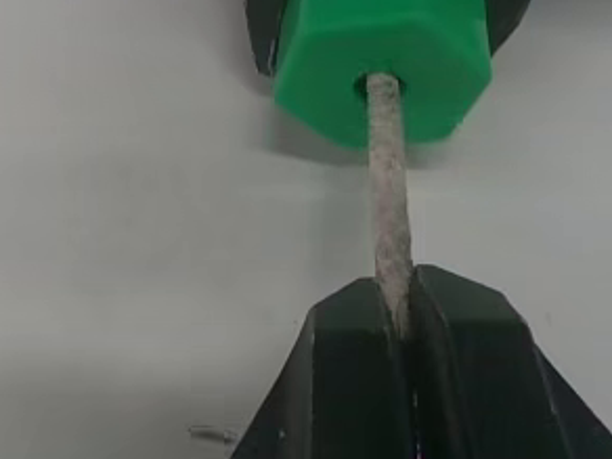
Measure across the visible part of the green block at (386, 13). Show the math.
Real size ≈ 3.0 cm
Endpoints: (282, 25), (484, 3)
Size in the image = √((484 - 282)² + (25 - 3)²) = 203 px
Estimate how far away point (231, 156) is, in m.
0.138
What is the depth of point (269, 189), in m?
0.136
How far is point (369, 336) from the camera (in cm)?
7.6
